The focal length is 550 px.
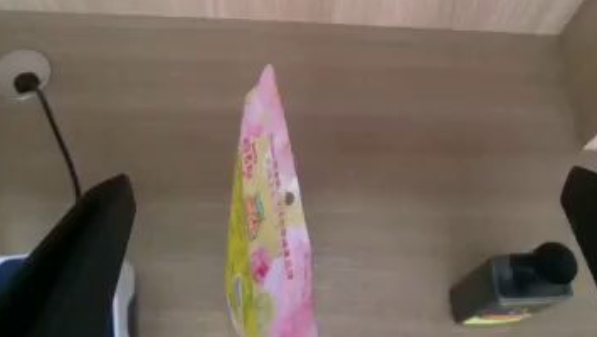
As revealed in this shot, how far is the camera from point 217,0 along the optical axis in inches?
23.18

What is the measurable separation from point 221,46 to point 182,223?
0.212 metres

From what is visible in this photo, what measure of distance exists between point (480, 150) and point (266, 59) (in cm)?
24.8

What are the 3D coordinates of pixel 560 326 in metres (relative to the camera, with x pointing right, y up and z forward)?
(0.243, -0.146, 0.492)

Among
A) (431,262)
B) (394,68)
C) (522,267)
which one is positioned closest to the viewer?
(522,267)

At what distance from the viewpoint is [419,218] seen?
53.4 centimetres

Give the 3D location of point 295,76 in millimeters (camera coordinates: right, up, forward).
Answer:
(-4, 98, 602)

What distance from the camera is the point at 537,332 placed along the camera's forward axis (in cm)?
48.7

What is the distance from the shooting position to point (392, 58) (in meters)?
0.622

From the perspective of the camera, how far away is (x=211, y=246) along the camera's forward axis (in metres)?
0.503

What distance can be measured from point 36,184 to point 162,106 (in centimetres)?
14.4

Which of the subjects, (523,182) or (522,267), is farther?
(523,182)

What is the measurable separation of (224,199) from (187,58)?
173 mm

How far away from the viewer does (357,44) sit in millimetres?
629

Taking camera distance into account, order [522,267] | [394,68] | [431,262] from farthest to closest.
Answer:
[394,68], [431,262], [522,267]

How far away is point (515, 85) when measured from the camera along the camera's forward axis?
0.612 m

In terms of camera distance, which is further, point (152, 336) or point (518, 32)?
point (518, 32)

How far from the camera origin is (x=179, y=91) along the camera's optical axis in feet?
1.905

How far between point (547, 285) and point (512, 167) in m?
0.192

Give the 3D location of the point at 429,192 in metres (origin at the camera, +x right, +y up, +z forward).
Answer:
(0.132, -0.025, 0.548)

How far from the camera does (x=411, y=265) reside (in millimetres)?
510

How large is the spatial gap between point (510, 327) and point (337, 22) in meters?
0.362

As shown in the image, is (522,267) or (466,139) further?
(466,139)
